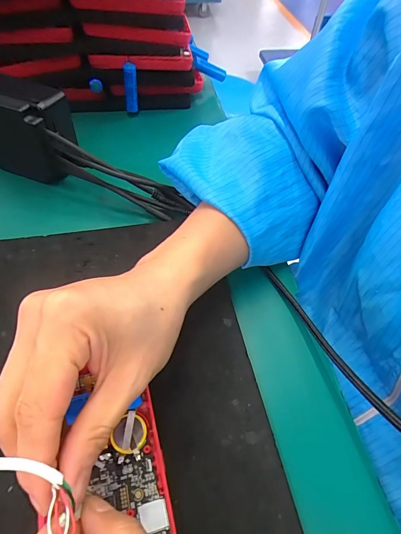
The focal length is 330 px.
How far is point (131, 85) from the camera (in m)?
0.381
